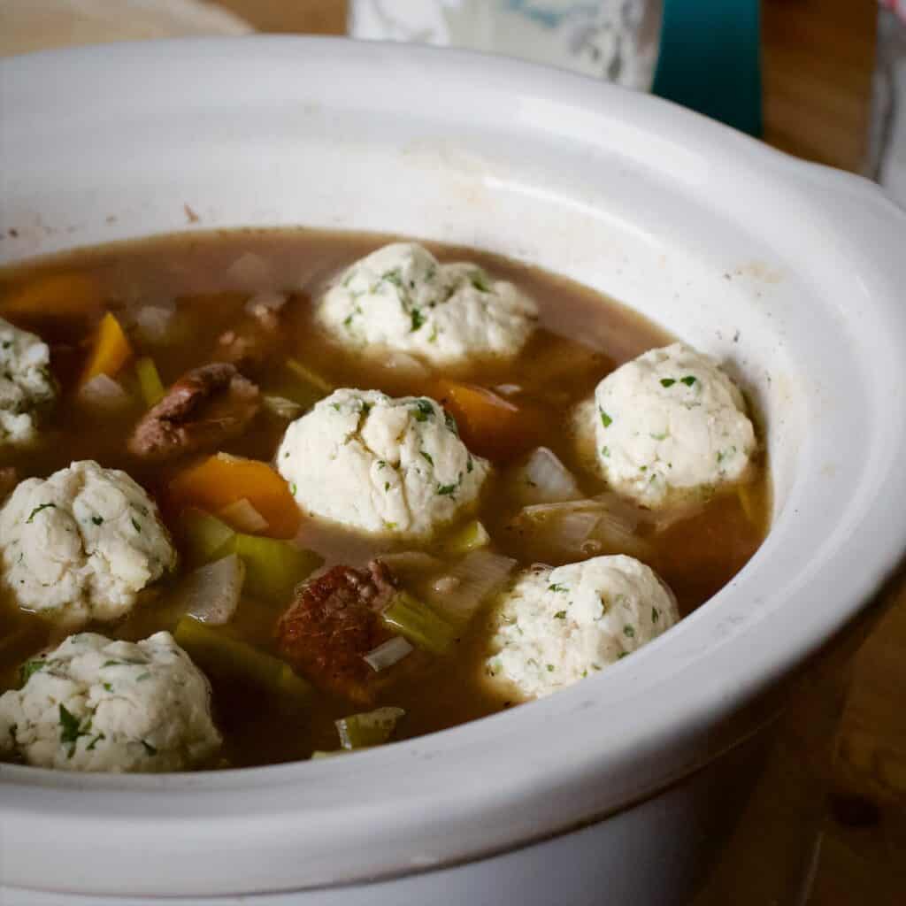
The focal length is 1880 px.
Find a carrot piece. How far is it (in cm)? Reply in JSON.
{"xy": [237, 487], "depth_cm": 43.3}
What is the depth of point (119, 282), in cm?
50.2
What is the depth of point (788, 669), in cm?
32.6
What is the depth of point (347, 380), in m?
0.469
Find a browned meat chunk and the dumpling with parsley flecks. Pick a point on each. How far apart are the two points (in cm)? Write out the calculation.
Browned meat chunk: pixel (337, 628), depth ≈ 39.5 cm
Dumpling with parsley flecks: pixel (426, 308), depth ≈ 46.7 cm
Gap across the image ≈ 7.5 cm
Depth gap = 46.7 - 39.5 = 7.2 cm
Straight-line distance = √(gap across the image² + depth gap²) = √(7.5² + 7.2²) = 10.4 cm
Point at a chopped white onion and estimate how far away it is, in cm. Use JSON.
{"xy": [581, 528], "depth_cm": 42.5}
